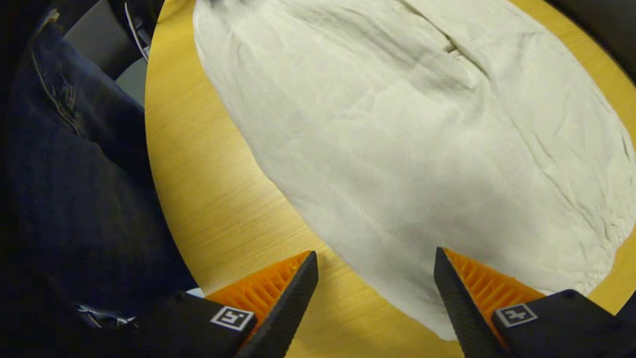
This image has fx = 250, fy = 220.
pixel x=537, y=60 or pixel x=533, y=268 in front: pixel x=533, y=268
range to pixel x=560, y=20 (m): 0.18
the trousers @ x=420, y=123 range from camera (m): 0.19
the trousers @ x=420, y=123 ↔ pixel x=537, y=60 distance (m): 0.21
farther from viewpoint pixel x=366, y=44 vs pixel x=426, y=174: pixel x=366, y=44
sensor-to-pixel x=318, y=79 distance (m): 0.21
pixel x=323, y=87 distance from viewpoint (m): 0.21
